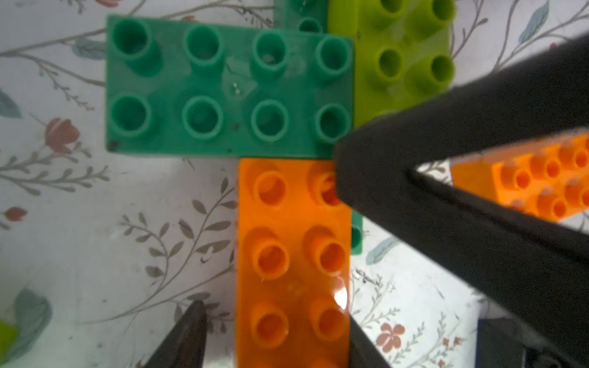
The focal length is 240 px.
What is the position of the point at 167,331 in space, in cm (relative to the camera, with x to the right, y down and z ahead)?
(-4.8, 5.2, 8.8)

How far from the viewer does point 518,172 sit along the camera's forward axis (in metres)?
0.109

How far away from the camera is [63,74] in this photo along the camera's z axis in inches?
2.99

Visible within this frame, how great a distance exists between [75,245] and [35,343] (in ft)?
0.113

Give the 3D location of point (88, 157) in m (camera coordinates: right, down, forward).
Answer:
(-0.075, -0.009, 0.080)

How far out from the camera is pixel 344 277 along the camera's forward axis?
7.3cm

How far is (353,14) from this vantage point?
0.237 feet

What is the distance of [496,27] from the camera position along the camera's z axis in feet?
0.402

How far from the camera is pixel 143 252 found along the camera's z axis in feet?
0.280

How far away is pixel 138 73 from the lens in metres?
0.057

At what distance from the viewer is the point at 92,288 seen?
8.1 cm

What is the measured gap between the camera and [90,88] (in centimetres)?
7.9

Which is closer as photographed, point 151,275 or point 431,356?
point 151,275

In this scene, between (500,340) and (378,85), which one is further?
(500,340)

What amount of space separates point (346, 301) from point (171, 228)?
0.065 metres

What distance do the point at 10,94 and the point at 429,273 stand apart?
7.20 inches

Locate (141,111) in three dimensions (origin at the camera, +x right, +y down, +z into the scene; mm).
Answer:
(-39, -17, 57)

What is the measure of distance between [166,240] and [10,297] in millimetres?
54

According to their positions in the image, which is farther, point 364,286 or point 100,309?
point 364,286

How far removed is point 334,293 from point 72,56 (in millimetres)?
116
